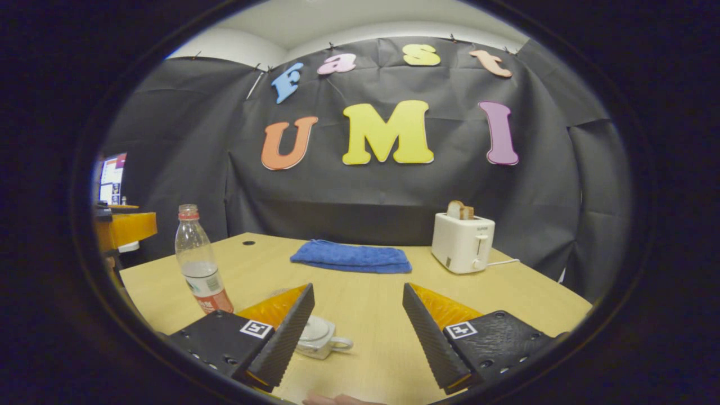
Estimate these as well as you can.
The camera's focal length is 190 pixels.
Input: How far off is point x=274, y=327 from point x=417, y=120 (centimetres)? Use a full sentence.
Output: The distance from point x=417, y=120 to point x=274, y=327 is 73.6 centimetres.
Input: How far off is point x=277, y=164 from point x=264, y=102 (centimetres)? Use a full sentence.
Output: The distance from point x=264, y=102 to point x=277, y=164 is 56.7 centimetres.
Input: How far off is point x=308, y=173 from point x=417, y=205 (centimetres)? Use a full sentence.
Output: The distance from point x=417, y=205 to point x=308, y=173 is 46.0 centimetres.
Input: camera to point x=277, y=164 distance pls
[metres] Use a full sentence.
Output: In camera coordinates, point x=277, y=164 has a depth of 0.768 metres.
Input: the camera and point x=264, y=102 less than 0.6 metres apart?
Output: no
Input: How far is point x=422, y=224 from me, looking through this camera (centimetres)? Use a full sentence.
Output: The depth of point x=422, y=224 is 62.2 centimetres.
